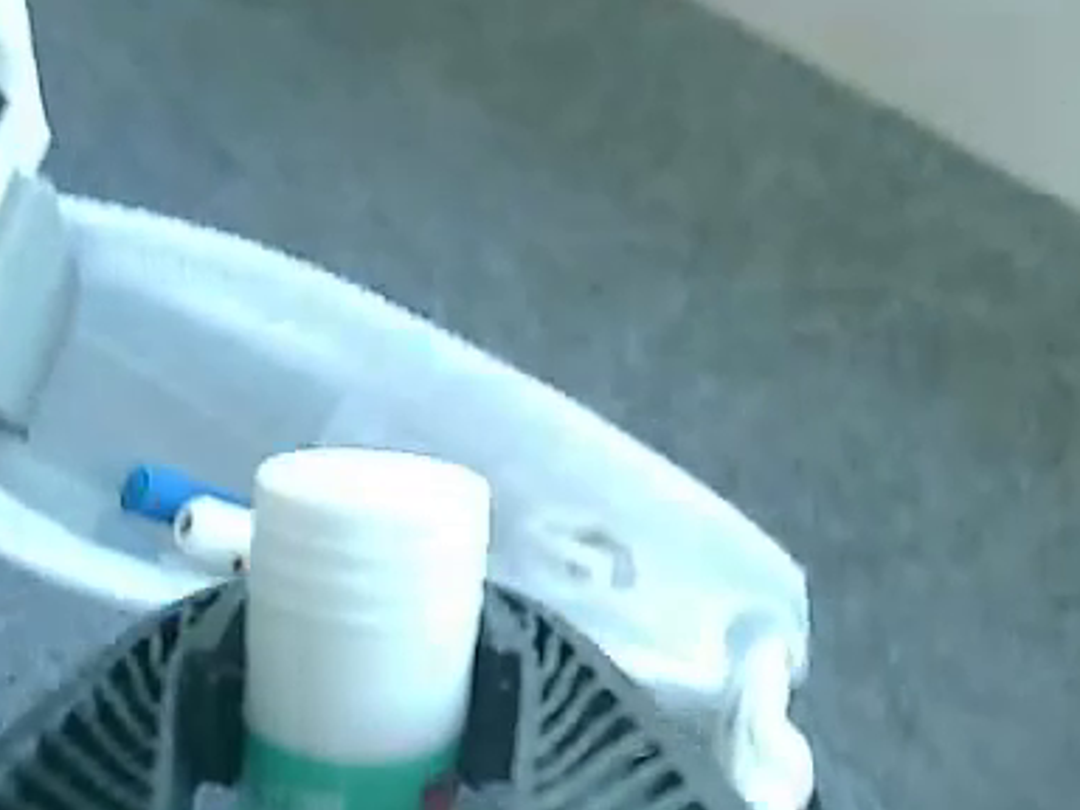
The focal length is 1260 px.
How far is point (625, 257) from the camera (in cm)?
43.6
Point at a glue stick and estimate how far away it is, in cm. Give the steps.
Position in the image: (369, 535)
Edge pixels: (246, 744), (454, 760)
Apparent size = √((454 - 246)² + (760 - 744)²) = 209 px
True size ≈ 1.9 cm
Distance = focal length × true size / apparent size = 1260 × 1.9 / 209 = 11.5 cm
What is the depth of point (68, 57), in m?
0.520
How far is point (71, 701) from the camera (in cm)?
10.5
